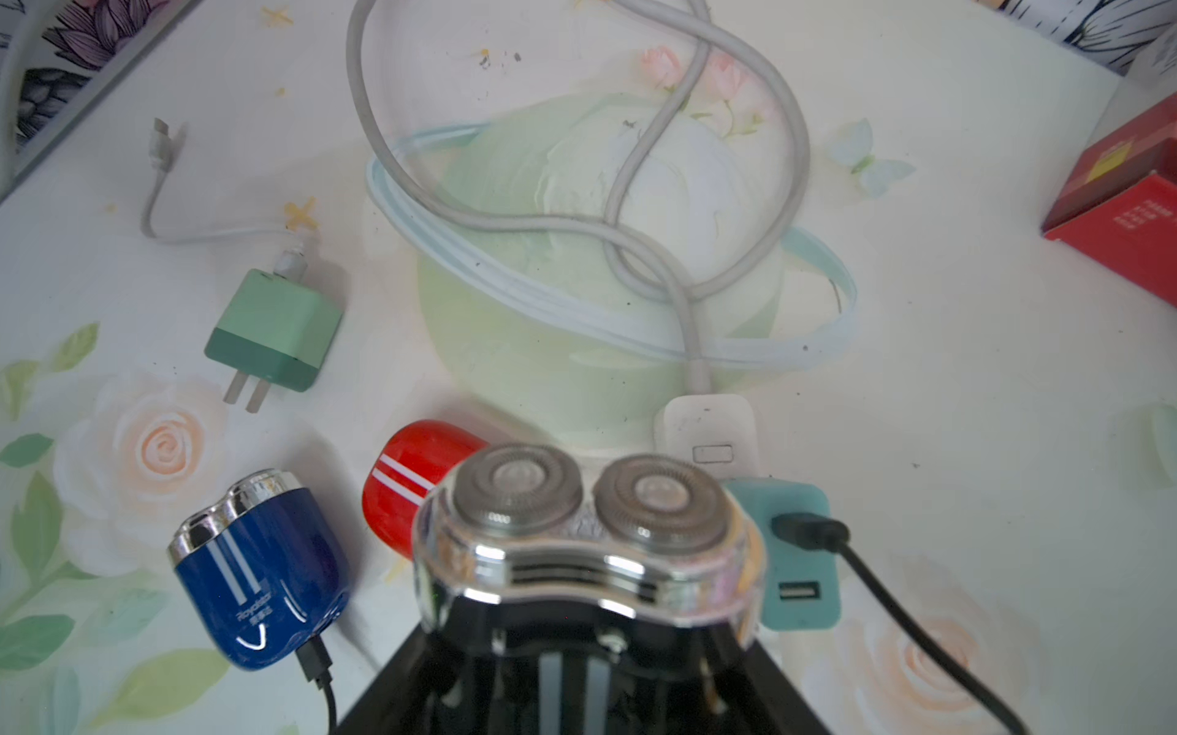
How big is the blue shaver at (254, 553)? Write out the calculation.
Physical size ≈ 6.7 cm
Opposite edges: (223, 497), (304, 643)
Apparent size = sqrt((304 - 223)^2 + (643 - 497)^2) = 167 px
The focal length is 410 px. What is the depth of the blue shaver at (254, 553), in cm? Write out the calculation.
Distance = focal length * physical size / apparent size = 410 * 6.7 / 167 = 16.4 cm
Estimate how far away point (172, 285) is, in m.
0.229
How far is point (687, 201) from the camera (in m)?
0.230
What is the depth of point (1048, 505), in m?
0.196
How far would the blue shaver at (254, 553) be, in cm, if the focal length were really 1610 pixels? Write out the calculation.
Distance = focal length * physical size / apparent size = 1610 * 6.7 / 167 = 64.6 cm
